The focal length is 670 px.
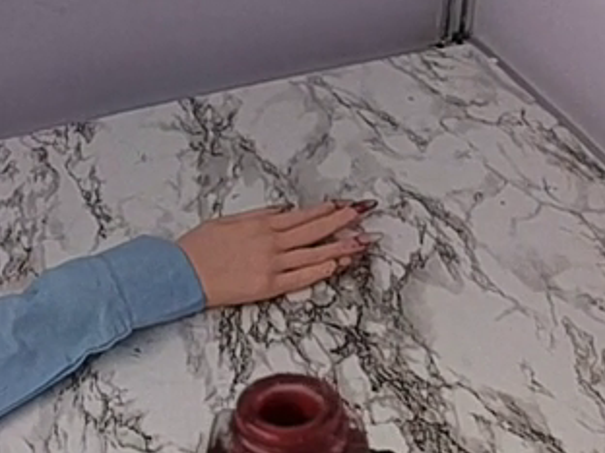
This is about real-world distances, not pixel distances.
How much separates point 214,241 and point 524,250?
254 millimetres

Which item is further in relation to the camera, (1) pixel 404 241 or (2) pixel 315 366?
(1) pixel 404 241

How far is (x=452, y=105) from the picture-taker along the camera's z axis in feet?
2.273

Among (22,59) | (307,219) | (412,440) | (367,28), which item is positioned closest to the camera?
(412,440)

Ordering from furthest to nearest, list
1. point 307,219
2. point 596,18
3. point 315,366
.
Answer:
point 596,18, point 307,219, point 315,366

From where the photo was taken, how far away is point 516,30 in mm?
747

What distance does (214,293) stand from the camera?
1.584 feet

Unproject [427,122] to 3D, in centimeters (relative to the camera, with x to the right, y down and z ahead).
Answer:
(12.8, -10.5, 67.1)

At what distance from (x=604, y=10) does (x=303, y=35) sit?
355mm

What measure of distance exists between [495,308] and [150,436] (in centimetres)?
26.7

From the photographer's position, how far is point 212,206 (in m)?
0.581

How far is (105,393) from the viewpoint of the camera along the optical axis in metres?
0.440

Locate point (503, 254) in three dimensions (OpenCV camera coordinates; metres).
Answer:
(0.165, 0.025, 0.538)

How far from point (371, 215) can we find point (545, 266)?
0.154 metres

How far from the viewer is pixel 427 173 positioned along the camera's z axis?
0.613 meters

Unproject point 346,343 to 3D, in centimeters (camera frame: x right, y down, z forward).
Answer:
(3.1, 8.4, 47.6)

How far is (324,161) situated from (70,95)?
0.319 metres

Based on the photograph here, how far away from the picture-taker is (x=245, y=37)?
0.760 m

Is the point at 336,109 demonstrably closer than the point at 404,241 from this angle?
No

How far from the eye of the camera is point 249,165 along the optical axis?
2.044 feet

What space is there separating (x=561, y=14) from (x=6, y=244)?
1.979 ft

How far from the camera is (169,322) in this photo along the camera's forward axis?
488mm

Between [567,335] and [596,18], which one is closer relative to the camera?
[567,335]
